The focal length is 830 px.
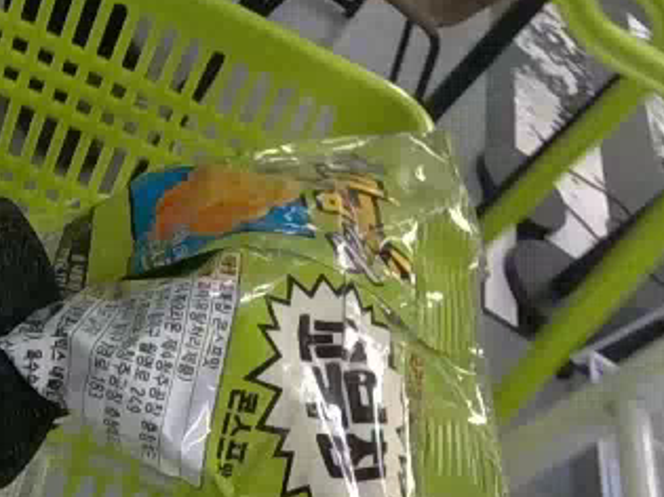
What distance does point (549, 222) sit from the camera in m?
2.278

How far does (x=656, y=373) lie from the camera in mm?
293

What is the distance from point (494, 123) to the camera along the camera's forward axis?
2.437 meters

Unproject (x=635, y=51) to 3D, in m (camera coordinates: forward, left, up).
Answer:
(0.209, -0.075, 0.048)

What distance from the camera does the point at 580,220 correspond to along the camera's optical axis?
2403 mm

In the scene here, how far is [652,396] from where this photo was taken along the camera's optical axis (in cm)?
29.4

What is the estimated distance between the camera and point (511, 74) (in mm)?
2710

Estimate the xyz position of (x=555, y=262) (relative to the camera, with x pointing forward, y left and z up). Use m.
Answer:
(2.144, -0.576, -0.037)

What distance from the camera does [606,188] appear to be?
264.2 cm

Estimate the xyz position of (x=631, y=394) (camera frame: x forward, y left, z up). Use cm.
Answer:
(30.0, -11.0, -5.4)

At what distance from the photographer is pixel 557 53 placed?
3031 mm

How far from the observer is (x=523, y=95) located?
266.1cm
